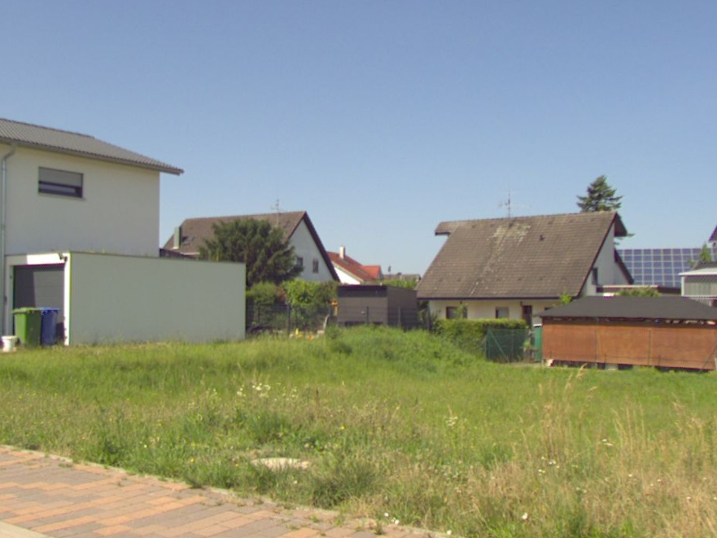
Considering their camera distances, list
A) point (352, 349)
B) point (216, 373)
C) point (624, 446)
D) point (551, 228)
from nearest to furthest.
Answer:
point (624, 446) < point (216, 373) < point (352, 349) < point (551, 228)

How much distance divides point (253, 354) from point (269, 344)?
3.19 ft

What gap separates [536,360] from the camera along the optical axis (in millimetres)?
38392

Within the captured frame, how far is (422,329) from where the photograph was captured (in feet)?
121

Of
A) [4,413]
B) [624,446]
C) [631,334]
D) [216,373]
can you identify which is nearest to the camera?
[4,413]

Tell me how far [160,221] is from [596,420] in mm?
15047

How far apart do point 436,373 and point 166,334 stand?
1068 centimetres

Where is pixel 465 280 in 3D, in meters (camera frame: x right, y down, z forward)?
(7.39, 0.80, 59.42)

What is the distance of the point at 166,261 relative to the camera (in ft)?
90.1

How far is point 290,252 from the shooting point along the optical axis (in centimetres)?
5872

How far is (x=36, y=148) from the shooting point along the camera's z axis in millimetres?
22272

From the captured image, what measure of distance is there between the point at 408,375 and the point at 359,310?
745cm

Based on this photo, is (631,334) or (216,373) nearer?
(216,373)

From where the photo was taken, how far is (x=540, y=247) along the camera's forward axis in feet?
194

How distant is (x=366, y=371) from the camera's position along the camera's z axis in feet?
87.7

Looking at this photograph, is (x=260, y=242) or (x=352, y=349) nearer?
(x=352, y=349)

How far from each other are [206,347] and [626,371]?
58.4ft

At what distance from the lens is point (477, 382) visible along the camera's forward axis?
2826 centimetres

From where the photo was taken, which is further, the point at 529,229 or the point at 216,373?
the point at 529,229

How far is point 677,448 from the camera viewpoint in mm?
14871

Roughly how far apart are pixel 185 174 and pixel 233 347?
6.81m

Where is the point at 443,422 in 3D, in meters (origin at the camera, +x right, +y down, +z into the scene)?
(1.83, 3.36, 18.53)

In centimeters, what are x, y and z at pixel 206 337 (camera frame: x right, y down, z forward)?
(-468, 205, 2451)
